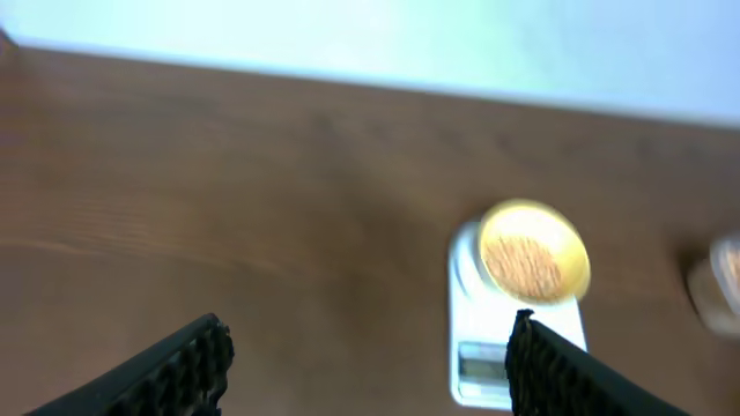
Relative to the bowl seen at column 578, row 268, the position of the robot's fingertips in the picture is lower.
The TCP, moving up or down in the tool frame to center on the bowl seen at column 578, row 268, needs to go 16.3 cm down.
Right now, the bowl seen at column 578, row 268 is 38.2 cm from the gripper tips.
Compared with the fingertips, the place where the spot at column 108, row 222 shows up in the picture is higher.
